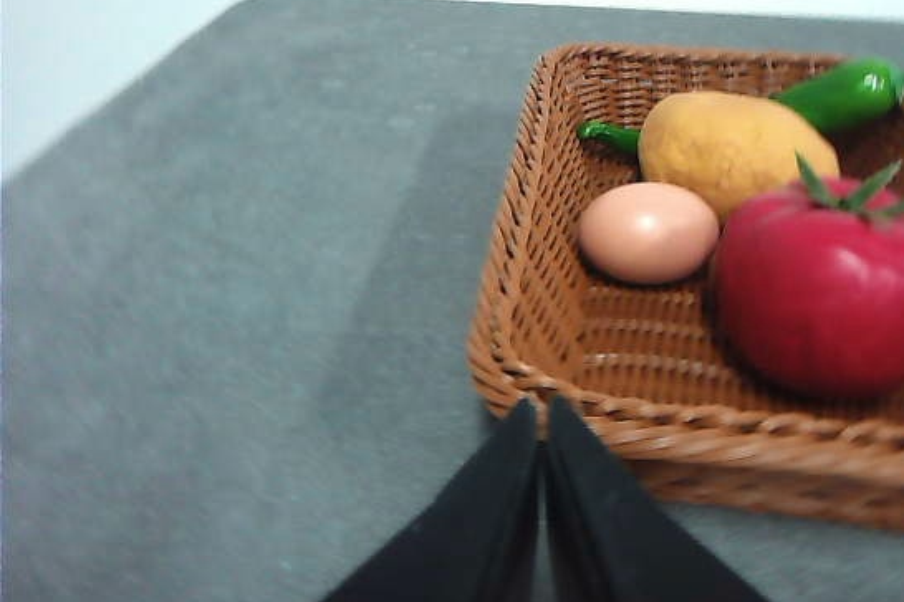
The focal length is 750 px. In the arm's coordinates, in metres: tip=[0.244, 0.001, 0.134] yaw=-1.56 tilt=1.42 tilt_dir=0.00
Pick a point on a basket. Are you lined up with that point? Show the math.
Basket: pixel (547, 338)
Where the gripper would land if lowered vertically: below the picture
Offset right in the picture ≈ 0.006 m
Offset up in the picture ≈ 0.121 m
Picture right, in the arm's axes = (cos(yaw), sin(yaw)) = (cos(-1.56), sin(-1.56)) = (0.011, -1.000)
Picture up, in the arm's axes = (-sin(yaw), cos(yaw)) = (1.000, 0.011)
Move = offset right · picture right + offset up · picture up = 0.006 · (0.011, -1.000) + 0.121 · (1.000, 0.011) = (0.121, -0.005) m
Goal = tip + move = (0.244, 0.001) + (0.121, -0.005) = (0.365, -0.004) m
Length of the move = √(0.121² + (-0.005)²) = 0.121 m
Lined up (within 0.02 m)? 0.121 ≥ 0.02, so no
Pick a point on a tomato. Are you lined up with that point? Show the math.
Tomato: pixel (831, 288)
Where the gripper would land if lowered vertically: below the picture
Offset right in the picture ≈ 0.093 m
Offset up in the picture ≈ 0.105 m
Picture right, in the arm's axes = (cos(yaw), sin(yaw)) = (cos(-1.56), sin(-1.56)) = (0.011, -1.000)
Picture up, in the arm's axes = (-sin(yaw), cos(yaw)) = (1.000, 0.011)
Move = offset right · picture right + offset up · picture up = 0.093 · (0.011, -1.000) + 0.105 · (1.000, 0.011) = (0.106, -0.092) m
Goal = tip + move = (0.244, 0.001) + (0.106, -0.092) = (0.350, -0.091) m
Length of the move = √(0.106² + (-0.092)²) = 0.140 m
Lined up (within 0.02 m)? 0.140 ≥ 0.02, so no
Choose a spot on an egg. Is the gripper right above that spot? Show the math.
Egg: pixel (649, 232)
Where the gripper would land if lowered vertically: below the picture
Offset right in the picture ≈ 0.047 m
Offset up in the picture ≈ 0.175 m
Picture right, in the arm's axes = (cos(yaw), sin(yaw)) = (cos(-1.56), sin(-1.56)) = (0.011, -1.000)
Picture up, in the arm's axes = (-sin(yaw), cos(yaw)) = (1.000, 0.011)
Move = offset right · picture right + offset up · picture up = 0.047 · (0.011, -1.000) + 0.175 · (1.000, 0.011) = (0.176, -0.045) m
Goal = tip + move = (0.244, 0.001) + (0.176, -0.045) = (0.420, -0.044) m
Length of the move = √(0.176² + (-0.045)²) = 0.182 m
Lined up (within 0.02 m)? 0.182 ≥ 0.02, so no
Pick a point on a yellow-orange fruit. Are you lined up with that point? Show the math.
Yellow-orange fruit: pixel (734, 148)
Where the gripper would land if lowered vertically: below the picture
Offset right in the picture ≈ 0.087 m
Offset up in the picture ≈ 0.214 m
Picture right, in the arm's axes = (cos(yaw), sin(yaw)) = (cos(-1.56), sin(-1.56)) = (0.011, -1.000)
Picture up, in the arm's axes = (-sin(yaw), cos(yaw)) = (1.000, 0.011)
Move = offset right · picture right + offset up · picture up = 0.087 · (0.011, -1.000) + 0.214 · (1.000, 0.011) = (0.215, -0.085) m
Goal = tip + move = (0.244, 0.001) + (0.215, -0.085) = (0.459, -0.084) m
Length of the move = √(0.215² + (-0.085)²) = 0.231 m
Lined up (within 0.02 m)? 0.231 ≥ 0.02, so no
